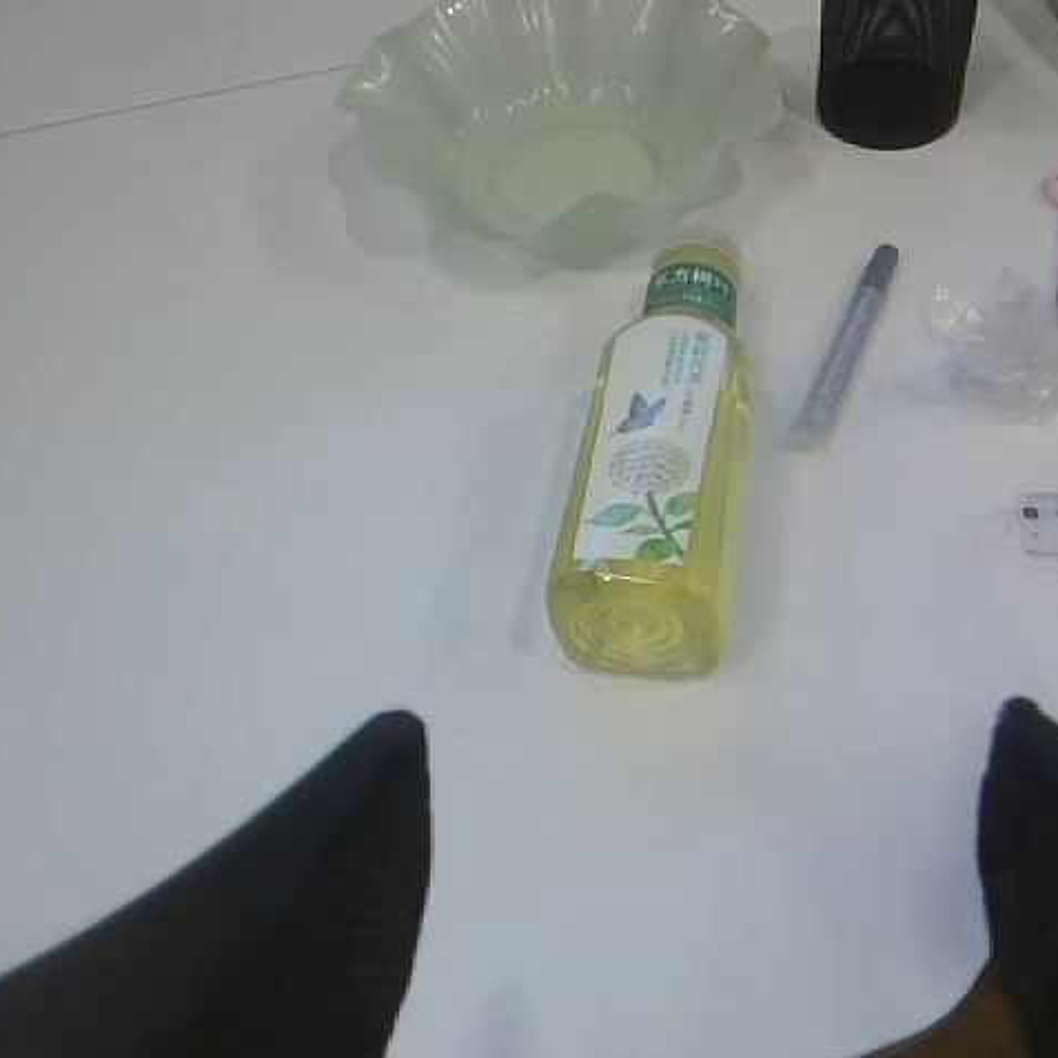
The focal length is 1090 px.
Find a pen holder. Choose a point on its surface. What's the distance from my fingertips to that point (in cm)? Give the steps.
Where the fingertips would meet: pixel (704, 782), depth ≈ 12.0 cm
Pen holder: pixel (892, 54), depth ≈ 55.3 cm
Forward = object depth - fingertip depth = 55.3 - 12.0 = 43.3 cm
Right of the fingertips ≈ 10.3 cm
Down from the fingertips ≈ -25.4 cm
Distance = √(forward² + right² + down²) = √(43.3² + 10.3² + (-25.4)²) = 51.2 cm
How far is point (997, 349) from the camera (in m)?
0.49
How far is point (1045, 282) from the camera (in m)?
0.52
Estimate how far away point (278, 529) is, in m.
0.44
